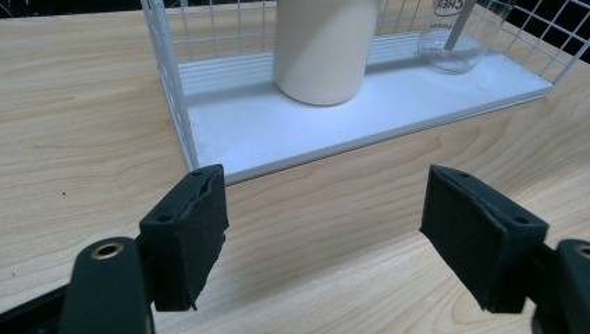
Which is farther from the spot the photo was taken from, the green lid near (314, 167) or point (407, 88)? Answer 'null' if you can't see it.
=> null
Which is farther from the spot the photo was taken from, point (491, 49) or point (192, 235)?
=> point (491, 49)
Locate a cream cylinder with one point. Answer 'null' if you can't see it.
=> (320, 48)
